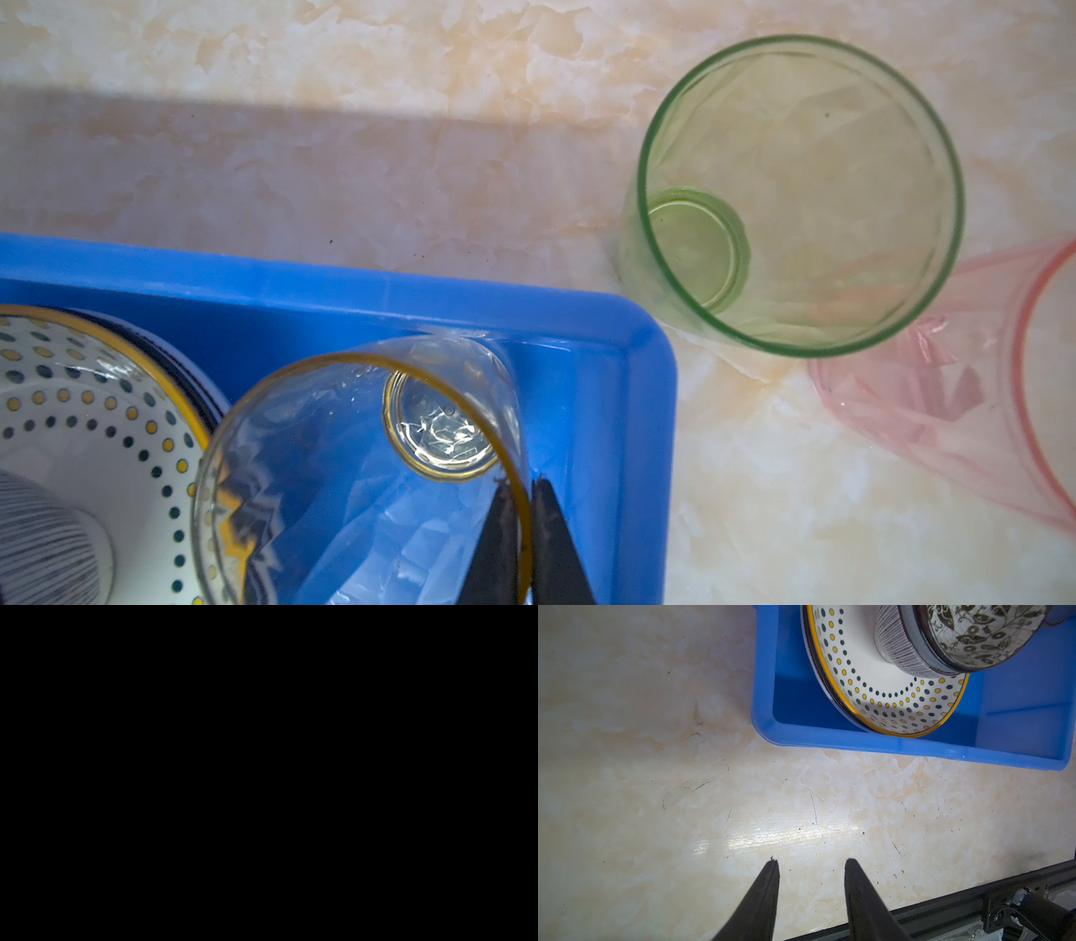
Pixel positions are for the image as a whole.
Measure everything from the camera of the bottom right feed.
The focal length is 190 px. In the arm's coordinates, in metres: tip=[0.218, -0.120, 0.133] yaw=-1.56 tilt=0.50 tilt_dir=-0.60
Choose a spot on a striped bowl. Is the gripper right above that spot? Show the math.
Striped bowl: at (896, 649)
Spot straight below the gripper: (773, 806)
Gap right in the picture ≈ 0.091 m
Gap up in the picture ≈ 0.137 m
Picture right, in the arm's axes = (cos(yaw), sin(yaw)) = (cos(-1.56), sin(-1.56)) = (0.011, -1.000)
Picture up, in the arm's axes = (-sin(yaw), cos(yaw)) = (1.000, 0.011)
Move = gap right * picture right + gap up * picture up = 0.091 * (0.011, -1.000) + 0.137 * (1.000, 0.011) = (0.138, -0.089) m
New position = tip + move = (0.218, -0.120) + (0.138, -0.089) = (0.356, -0.209) m
Length of the move = sqrt(0.138^2 + (-0.089)^2) = 0.164 m
Lined up (within 0.02 m)? 0.164 >= 0.02, so no
